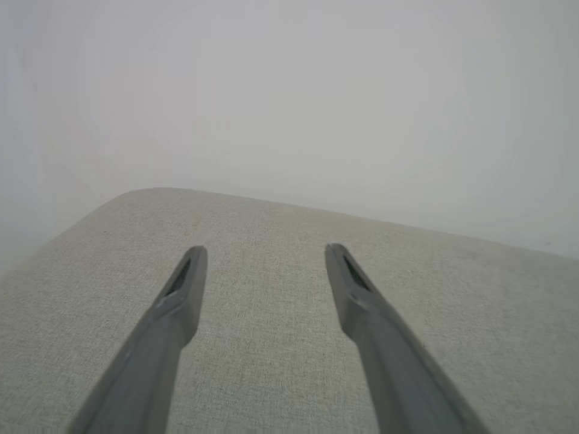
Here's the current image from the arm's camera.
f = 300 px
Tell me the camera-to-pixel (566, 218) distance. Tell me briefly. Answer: The estimated depth of pixel (566, 218) from the camera is 69.7 cm.
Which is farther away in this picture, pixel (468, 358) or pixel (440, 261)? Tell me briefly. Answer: Checking pixel (468, 358) against pixel (440, 261), the farther from the camera turns out to be pixel (440, 261).
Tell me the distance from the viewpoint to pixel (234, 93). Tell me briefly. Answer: The distance from the camera to pixel (234, 93) is 58.3 cm.
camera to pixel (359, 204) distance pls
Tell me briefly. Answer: The depth of pixel (359, 204) is 68.9 cm.
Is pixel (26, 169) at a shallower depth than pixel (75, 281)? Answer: no
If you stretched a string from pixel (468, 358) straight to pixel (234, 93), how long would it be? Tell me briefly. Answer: Going straight from pixel (468, 358) to pixel (234, 93) covers 55.2 cm.
